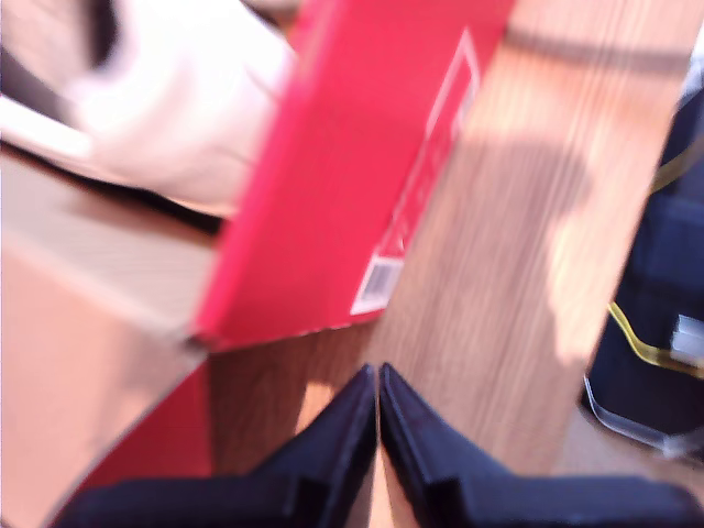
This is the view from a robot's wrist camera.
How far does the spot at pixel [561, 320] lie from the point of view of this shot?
About 17.8 cm.
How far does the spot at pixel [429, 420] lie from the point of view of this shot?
About 9.8 cm.
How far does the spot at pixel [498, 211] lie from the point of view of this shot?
About 18.6 cm.
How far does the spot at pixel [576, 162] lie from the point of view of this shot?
About 17.7 cm.
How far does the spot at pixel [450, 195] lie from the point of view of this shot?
About 19.2 cm.
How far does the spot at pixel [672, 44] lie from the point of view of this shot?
About 16.8 cm.
